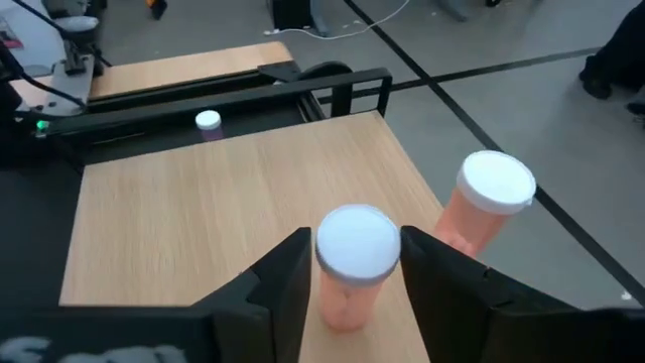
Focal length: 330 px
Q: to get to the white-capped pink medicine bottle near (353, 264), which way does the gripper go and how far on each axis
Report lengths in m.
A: 0.002 m to the left, 0.001 m down and 0.013 m back
